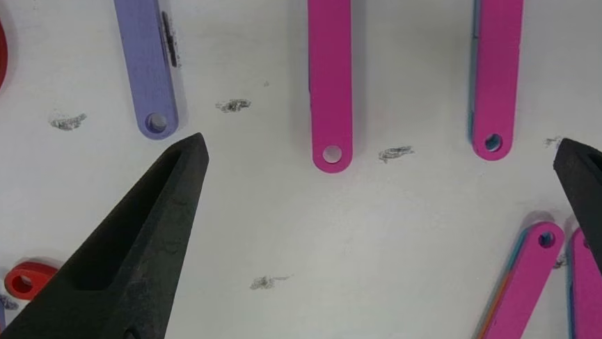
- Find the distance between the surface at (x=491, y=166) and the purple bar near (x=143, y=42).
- about 185 mm
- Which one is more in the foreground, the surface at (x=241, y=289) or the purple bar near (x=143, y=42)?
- the purple bar near (x=143, y=42)
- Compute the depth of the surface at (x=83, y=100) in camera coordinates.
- about 233 mm
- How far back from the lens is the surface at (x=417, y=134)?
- about 229 mm
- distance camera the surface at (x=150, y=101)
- about 224 mm
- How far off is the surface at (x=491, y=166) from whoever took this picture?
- about 231 mm
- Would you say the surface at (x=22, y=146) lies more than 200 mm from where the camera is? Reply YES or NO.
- YES
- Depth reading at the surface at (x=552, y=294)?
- about 246 mm
